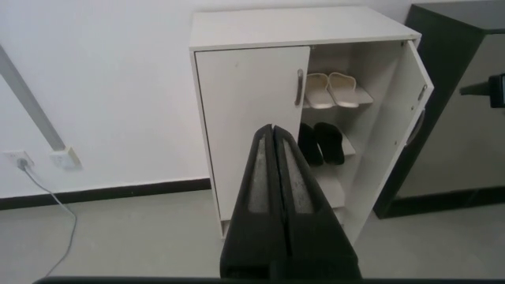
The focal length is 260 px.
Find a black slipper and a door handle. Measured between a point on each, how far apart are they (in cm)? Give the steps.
Black slipper: pixel (328, 135), depth: about 105.0 cm
Door handle: pixel (301, 71), depth: about 66.0 cm
Offset in the image plane: about 24.2 cm
Depth offset = 105.0 - 66.0 = 39.0 cm
Straight-line distance = sqrt(offset in the image plane^2 + depth offset^2) = sqrt(24.2^2 + 39.0^2) = 45.9 cm
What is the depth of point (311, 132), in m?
1.076
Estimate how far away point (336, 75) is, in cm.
89.3
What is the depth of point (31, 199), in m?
1.273
